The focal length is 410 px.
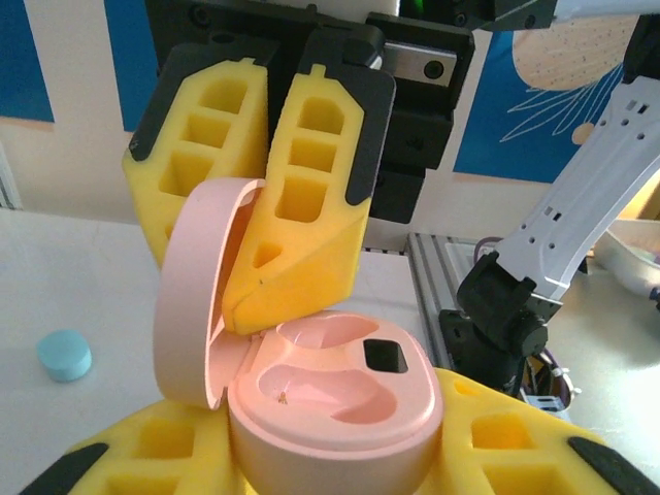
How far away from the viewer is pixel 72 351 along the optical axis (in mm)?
408

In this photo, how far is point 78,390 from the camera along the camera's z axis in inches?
15.71

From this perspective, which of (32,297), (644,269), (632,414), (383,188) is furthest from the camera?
(644,269)

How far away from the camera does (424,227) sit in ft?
2.403

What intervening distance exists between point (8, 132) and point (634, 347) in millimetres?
1007

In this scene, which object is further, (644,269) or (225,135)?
(644,269)

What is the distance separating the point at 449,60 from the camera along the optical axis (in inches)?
4.83

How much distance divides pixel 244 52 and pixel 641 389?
603 millimetres

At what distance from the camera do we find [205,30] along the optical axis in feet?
0.391

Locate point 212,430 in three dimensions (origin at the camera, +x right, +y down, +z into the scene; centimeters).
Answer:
(-1.9, 3.0, 6.6)

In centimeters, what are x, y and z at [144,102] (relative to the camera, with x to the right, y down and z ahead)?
(-28.9, -22.5, 62.7)

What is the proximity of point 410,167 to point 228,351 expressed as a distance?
0.097 metres

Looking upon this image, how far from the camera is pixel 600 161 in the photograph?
34.4 centimetres

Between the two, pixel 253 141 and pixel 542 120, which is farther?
pixel 542 120

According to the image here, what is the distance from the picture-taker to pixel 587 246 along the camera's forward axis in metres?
0.364

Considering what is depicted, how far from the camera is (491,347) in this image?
42.2cm

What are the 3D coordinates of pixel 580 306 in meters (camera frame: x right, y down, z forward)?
(0.382, 0.092, 0.616)

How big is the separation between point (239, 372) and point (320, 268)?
26 mm

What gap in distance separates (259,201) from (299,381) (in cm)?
3.9

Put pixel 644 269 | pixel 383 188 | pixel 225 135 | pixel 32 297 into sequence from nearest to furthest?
pixel 225 135, pixel 383 188, pixel 32 297, pixel 644 269

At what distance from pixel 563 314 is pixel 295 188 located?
0.628 m

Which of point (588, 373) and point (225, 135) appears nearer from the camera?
point (225, 135)

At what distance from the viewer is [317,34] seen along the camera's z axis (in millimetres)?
110
